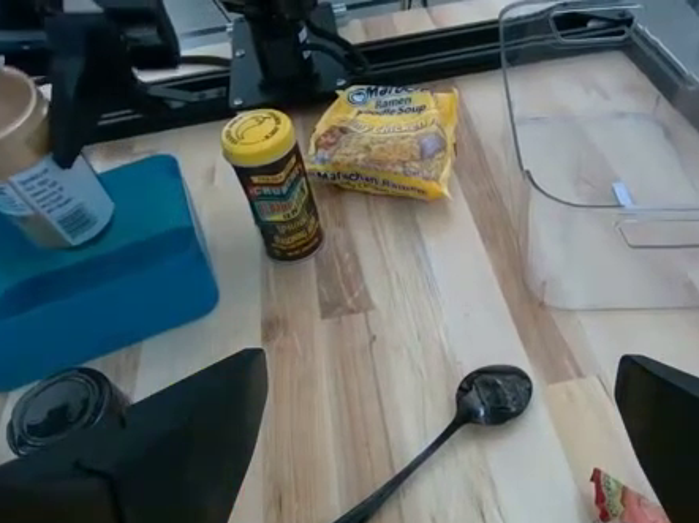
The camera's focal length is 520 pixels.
Which of the lid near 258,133 or the yellow ramen soup packet near 381,144 could be photographed in full against the smaller backdrop?
Answer: the lid
Should the robot plan a wider path for the yellow ramen soup packet near 381,144 than for the lid?
Answer: yes
If the yellow ramen soup packet near 381,144 tows the lid behind it, which way is the pair heading in the image, left or right?
Answer: right
A person facing the same way as the camera: which side of the yellow ramen soup packet near 381,144 is the lid on for them, left or right?
Answer: left
